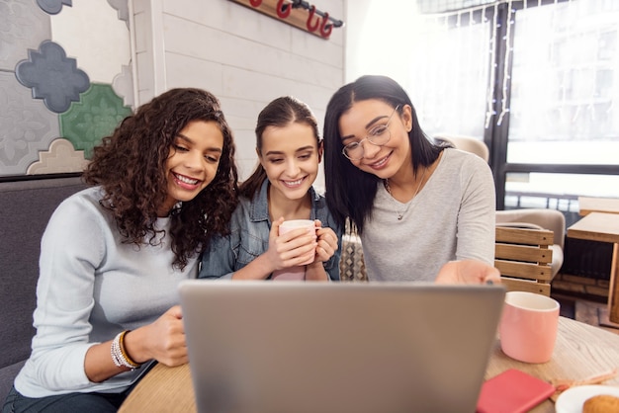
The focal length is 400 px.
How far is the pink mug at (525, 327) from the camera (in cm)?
70.0
